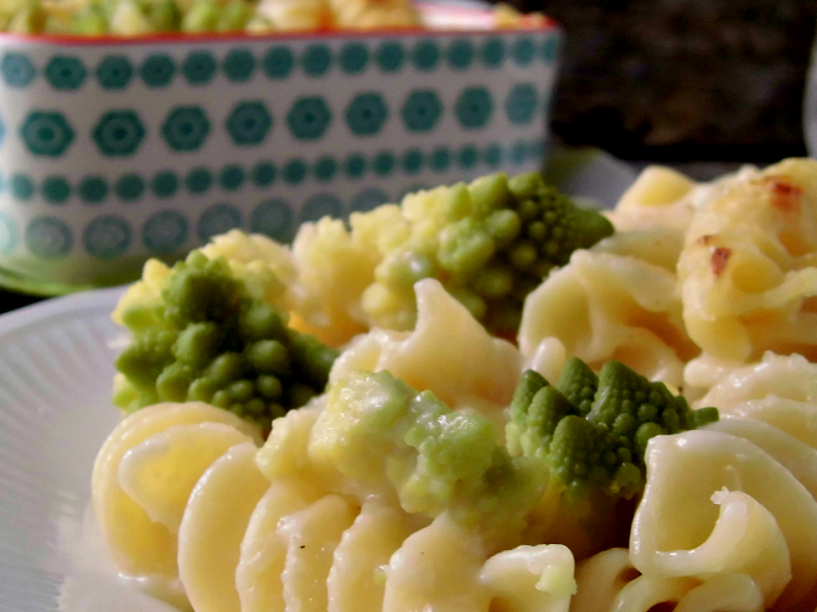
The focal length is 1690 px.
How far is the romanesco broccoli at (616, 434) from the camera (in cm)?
22.5
